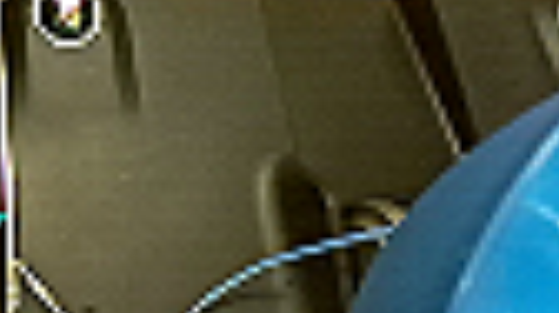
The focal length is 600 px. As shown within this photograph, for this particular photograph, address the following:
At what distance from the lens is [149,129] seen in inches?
17.95

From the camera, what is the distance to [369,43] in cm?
63.4

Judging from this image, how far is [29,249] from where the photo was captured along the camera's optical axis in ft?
1.29

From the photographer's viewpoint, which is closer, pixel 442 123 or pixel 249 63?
pixel 249 63

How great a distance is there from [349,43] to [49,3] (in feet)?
0.98

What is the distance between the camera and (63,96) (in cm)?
44.3

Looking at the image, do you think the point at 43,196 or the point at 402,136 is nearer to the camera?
the point at 43,196

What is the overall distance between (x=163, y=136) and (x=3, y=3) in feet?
0.54

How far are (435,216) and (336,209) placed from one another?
1.060 ft

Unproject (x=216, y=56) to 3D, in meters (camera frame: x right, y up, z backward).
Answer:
(-0.053, 0.083, -0.502)

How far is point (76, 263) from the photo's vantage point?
39.9 cm

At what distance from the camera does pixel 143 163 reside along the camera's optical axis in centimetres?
44.4

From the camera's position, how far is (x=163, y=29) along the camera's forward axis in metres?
0.50

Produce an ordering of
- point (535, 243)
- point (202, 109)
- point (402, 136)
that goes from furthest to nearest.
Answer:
point (402, 136) → point (202, 109) → point (535, 243)

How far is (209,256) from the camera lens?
0.43 meters

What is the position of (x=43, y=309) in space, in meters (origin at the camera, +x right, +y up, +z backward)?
(-0.156, -0.101, -0.385)

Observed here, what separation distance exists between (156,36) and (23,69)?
0.11 metres

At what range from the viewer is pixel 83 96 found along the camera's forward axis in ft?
1.47

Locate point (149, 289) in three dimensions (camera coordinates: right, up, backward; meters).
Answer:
(-0.090, -0.092, -0.409)

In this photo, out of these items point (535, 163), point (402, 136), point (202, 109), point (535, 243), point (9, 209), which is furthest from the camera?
point (402, 136)

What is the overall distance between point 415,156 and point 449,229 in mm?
472

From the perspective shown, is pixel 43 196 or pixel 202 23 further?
pixel 202 23

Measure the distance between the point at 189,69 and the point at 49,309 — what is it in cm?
21.5
